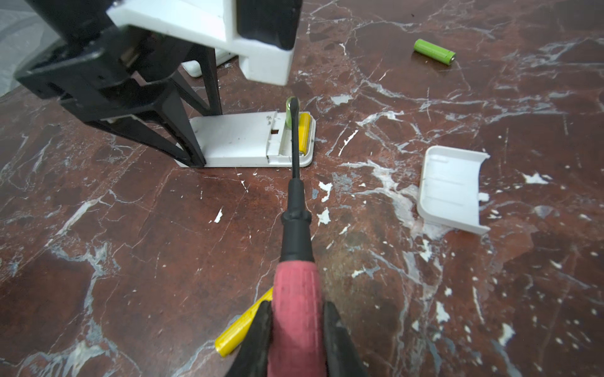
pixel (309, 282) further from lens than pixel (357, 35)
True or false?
false
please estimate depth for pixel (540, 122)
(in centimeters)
16.4
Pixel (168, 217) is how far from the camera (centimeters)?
17.8
